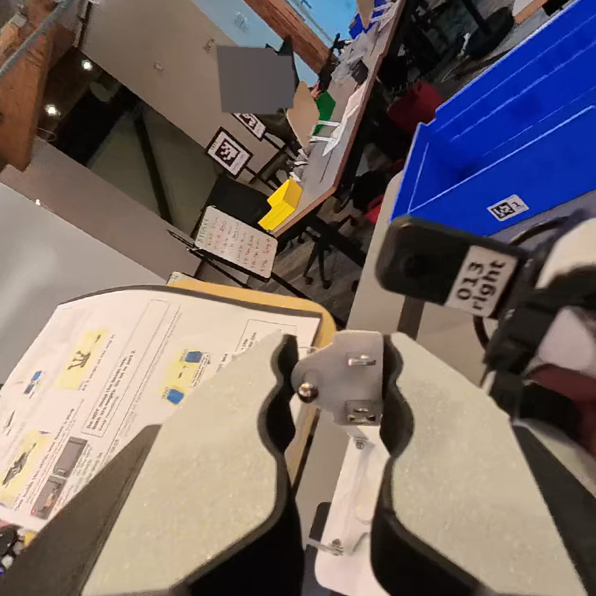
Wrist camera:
Which of the board at x=124, y=394 or the white three-prong plug at x=342, y=385 is the shorter distance from the camera?

The white three-prong plug

Which is nearer to us in this shot, the spot at x=592, y=113 or the spot at x=250, y=200?

The spot at x=592, y=113

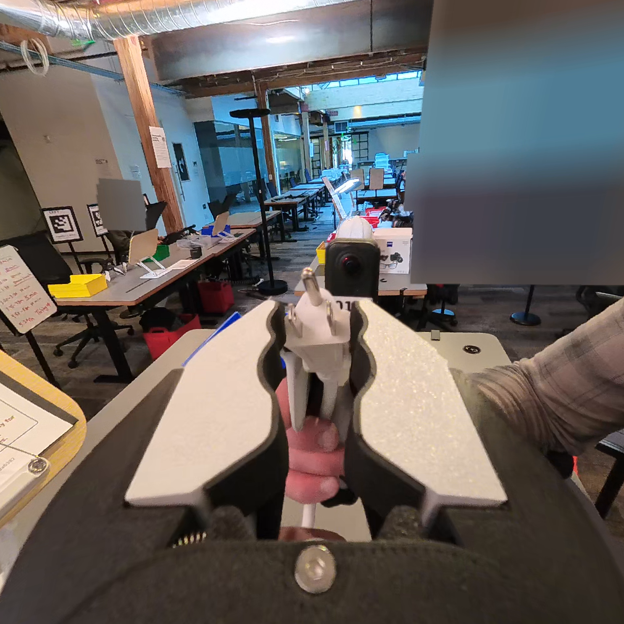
Which of the white three-prong plug at x=318, y=345 or the grey table at x=473, y=349 is the shorter distance from the camera?

The white three-prong plug

Which is nearer to us in this shot, the spot at x=376, y=18 or the spot at x=492, y=453?

The spot at x=492, y=453

